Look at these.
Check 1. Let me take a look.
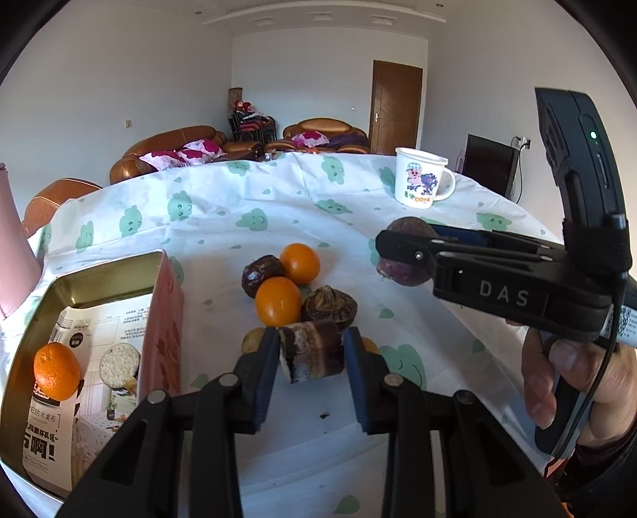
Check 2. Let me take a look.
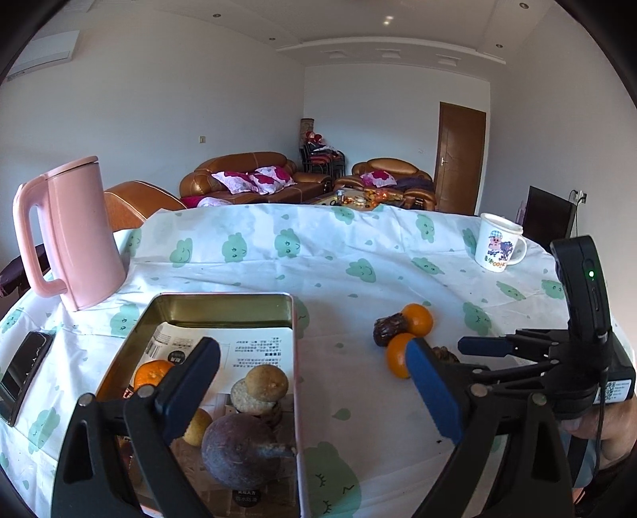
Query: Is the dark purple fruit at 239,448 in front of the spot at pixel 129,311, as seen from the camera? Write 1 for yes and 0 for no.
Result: 1
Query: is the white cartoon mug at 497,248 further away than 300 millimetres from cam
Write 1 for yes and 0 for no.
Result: 1
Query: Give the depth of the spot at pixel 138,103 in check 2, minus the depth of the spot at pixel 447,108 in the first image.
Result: -1045 millimetres
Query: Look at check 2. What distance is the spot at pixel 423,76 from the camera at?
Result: About 2908 millimetres
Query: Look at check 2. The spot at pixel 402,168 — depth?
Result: About 3499 millimetres
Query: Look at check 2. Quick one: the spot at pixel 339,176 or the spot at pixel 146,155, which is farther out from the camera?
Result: The spot at pixel 339,176
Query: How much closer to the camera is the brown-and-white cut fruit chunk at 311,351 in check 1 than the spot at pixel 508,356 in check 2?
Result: 84 millimetres
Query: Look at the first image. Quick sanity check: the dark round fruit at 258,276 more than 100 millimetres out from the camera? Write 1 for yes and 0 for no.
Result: 1
